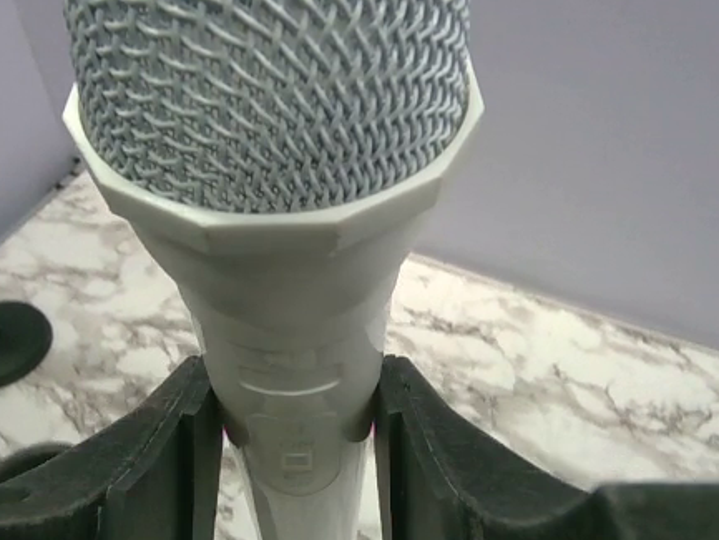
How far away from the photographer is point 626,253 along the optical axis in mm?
655

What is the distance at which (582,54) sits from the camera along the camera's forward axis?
21.29 inches

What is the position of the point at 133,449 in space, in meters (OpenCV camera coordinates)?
(-0.031, 0.025, 0.088)

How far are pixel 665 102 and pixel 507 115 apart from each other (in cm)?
13.0

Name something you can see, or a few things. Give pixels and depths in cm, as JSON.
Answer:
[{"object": "microphone", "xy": [274, 201], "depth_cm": 6.9}]

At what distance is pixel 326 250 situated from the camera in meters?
0.074

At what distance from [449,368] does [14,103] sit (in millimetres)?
616

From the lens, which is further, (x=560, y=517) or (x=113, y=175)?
(x=113, y=175)

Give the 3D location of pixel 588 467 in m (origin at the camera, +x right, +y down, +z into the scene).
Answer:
(0.204, 0.176, 0.584)

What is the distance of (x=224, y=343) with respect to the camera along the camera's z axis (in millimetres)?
96

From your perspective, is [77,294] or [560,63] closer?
[560,63]

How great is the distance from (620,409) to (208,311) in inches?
24.18

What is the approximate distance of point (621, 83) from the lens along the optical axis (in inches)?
21.40

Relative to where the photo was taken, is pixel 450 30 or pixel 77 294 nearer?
pixel 450 30

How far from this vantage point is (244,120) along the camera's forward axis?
0.065 m

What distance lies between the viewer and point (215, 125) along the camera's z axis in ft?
0.214

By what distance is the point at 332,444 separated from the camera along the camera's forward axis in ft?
0.407

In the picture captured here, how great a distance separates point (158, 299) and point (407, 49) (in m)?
0.682
